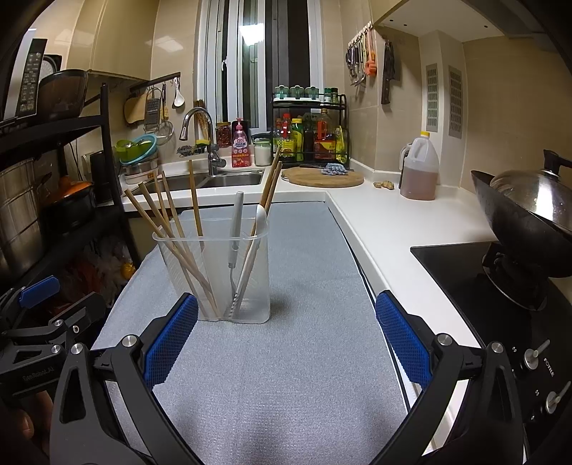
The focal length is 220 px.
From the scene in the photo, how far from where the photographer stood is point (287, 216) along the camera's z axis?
653mm

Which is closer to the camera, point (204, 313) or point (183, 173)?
point (204, 313)

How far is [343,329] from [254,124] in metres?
1.265

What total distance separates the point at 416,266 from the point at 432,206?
402 mm

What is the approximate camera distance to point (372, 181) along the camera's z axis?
0.824 m

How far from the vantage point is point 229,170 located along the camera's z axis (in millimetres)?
1144

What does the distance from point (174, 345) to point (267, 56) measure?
4.806ft

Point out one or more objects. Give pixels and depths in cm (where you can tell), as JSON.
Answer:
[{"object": "black shelf rack", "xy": [53, 150]}, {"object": "black wok", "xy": [525, 218]}, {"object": "white countertop", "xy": [393, 222], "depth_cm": 50.5}, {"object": "curved tap", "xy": [212, 156], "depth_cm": 105.6}]

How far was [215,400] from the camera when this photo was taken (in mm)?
197

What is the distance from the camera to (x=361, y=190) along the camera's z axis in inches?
29.46

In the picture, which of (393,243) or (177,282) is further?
(393,243)

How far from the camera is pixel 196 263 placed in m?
0.269

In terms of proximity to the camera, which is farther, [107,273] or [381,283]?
[107,273]

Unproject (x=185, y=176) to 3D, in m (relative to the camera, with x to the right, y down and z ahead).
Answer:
(-0.583, -0.332, 1.146)

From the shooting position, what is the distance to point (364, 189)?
75.7 centimetres

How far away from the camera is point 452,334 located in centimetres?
20.2

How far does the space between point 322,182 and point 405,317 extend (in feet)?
2.394

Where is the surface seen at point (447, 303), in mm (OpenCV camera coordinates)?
(242, 104, 253)
